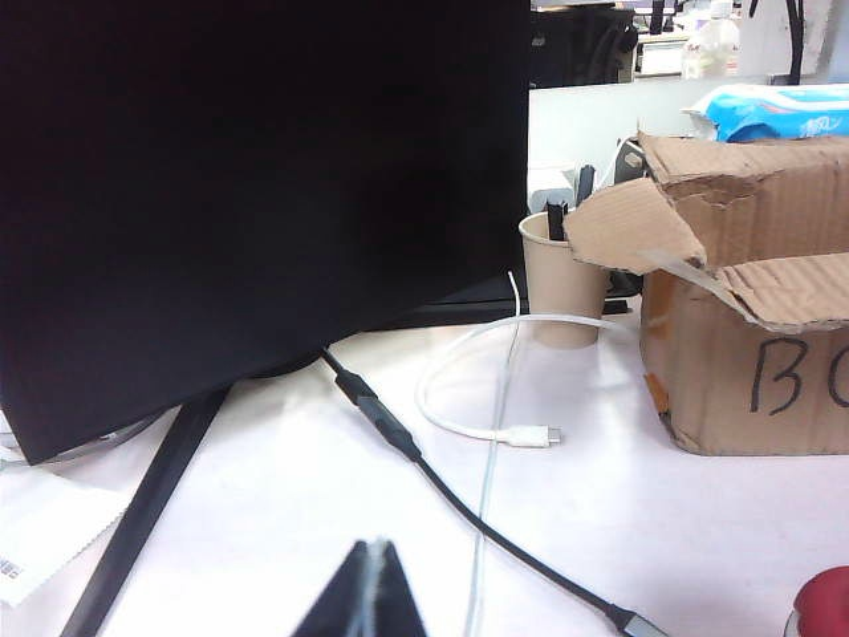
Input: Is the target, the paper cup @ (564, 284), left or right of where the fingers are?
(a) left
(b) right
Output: (b) right
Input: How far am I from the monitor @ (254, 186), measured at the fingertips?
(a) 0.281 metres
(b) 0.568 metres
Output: (a) 0.281 metres
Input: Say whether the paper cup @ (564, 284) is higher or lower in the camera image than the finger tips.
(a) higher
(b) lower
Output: (a) higher
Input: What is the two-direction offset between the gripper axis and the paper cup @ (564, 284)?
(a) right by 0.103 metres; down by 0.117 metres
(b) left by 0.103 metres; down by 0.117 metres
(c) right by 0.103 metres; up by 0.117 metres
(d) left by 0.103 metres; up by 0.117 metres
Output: (a) right by 0.103 metres; down by 0.117 metres
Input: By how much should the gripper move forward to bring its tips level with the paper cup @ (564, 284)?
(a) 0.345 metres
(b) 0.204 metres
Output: (a) 0.345 metres
